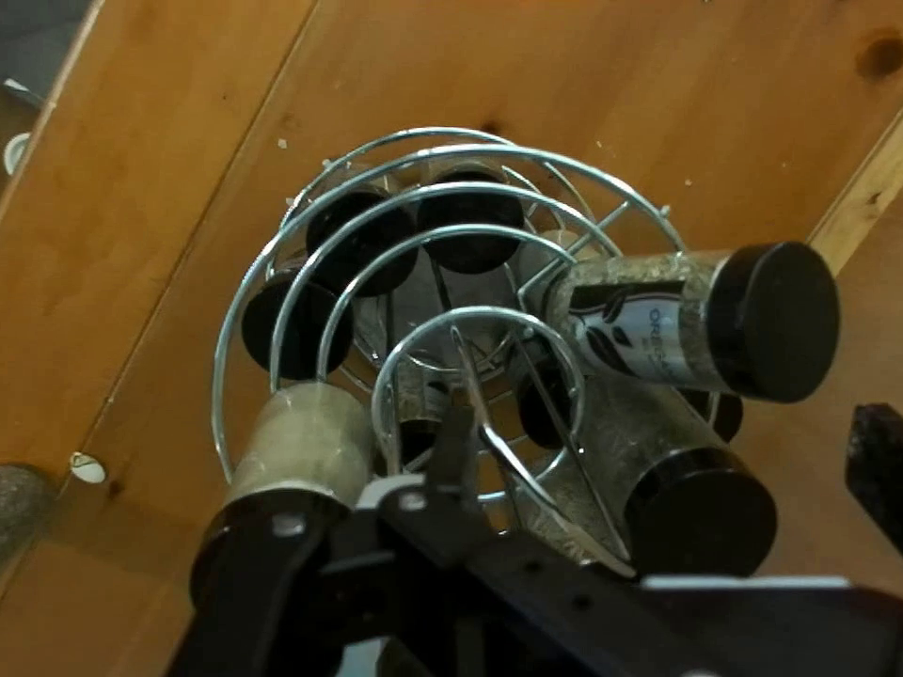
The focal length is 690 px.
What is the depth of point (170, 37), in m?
0.32
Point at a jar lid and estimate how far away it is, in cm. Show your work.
Pixel: (699, 513)
Edges: (625, 511), (775, 512)
Apparent span = √((775 − 625)² + (512 − 511)²) = 150 px
True span ≈ 4.1 cm
Depth = focal length × true span ÷ apparent span = 690 × 4.1 ÷ 150 = 18.9 cm
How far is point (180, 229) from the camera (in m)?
0.35
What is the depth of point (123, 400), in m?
0.37
